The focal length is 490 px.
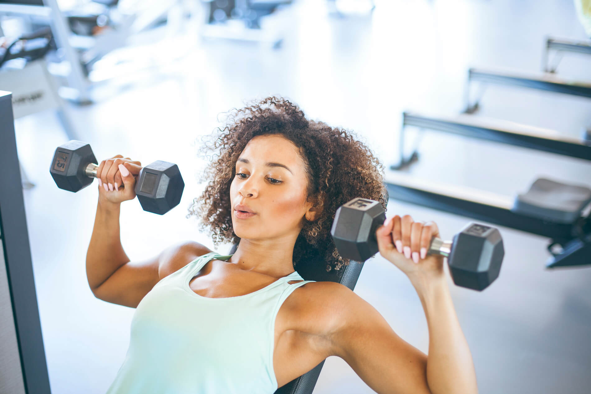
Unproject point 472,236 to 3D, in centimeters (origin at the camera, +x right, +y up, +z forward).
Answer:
(29, -6, 80)

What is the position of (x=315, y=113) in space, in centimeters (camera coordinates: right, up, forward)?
(17, 69, 409)

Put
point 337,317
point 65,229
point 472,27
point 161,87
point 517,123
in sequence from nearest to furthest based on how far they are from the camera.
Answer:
1. point 337,317
2. point 65,229
3. point 517,123
4. point 161,87
5. point 472,27

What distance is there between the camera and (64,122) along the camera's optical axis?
3451 millimetres

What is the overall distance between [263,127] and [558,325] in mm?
1558

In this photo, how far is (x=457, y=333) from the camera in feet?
2.91

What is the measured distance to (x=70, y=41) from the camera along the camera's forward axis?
157 inches

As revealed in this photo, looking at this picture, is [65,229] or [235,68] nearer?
[65,229]

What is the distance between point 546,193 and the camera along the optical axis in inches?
85.1

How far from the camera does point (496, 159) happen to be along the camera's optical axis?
3502 millimetres

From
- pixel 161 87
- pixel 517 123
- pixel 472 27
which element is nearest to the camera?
pixel 517 123

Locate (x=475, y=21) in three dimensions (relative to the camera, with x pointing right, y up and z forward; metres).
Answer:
(2.46, 2.40, 6.76)

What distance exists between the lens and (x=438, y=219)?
279 centimetres

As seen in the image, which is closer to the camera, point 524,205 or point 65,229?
point 524,205

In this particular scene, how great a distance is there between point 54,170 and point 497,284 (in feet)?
6.27

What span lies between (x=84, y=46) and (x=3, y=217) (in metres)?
3.82

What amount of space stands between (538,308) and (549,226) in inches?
14.8

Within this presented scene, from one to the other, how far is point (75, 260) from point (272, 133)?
1.66 m

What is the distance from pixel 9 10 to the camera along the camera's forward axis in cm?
393

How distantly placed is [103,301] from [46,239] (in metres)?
0.63

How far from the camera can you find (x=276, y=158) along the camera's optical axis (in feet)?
3.90

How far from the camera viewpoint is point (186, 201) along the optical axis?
3.02 meters

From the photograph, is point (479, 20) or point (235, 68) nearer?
point (235, 68)
